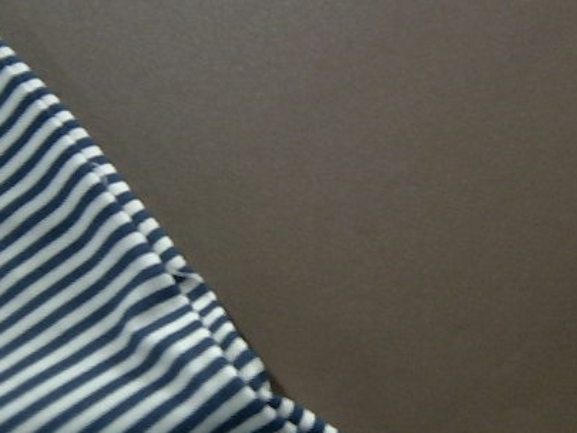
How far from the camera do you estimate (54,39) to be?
0.611 feet

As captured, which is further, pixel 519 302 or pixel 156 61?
pixel 156 61

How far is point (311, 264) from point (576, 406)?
7.2cm

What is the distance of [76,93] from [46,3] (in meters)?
0.028

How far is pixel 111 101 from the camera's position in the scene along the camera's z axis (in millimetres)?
182

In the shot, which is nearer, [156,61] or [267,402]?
[267,402]

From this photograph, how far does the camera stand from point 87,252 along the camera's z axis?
0.172 meters

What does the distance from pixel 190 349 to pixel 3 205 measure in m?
0.065

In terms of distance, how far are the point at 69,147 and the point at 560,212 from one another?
0.127 m

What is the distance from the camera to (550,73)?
163 mm

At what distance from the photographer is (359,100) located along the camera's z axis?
17.0cm

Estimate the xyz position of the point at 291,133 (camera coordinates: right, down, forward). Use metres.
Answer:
(0.001, -0.022, 0.173)

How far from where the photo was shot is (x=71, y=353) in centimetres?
16.5

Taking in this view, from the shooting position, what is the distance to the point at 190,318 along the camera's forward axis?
163 mm

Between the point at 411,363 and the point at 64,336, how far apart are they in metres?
0.085

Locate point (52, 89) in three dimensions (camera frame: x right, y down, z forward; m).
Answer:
(-0.065, -0.035, 0.185)

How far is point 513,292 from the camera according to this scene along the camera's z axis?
160 mm

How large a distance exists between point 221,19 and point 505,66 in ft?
0.252

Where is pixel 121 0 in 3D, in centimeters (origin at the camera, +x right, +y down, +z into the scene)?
(-4.6, -6.0, 18.4)

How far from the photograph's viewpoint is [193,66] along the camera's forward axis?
17.9 cm
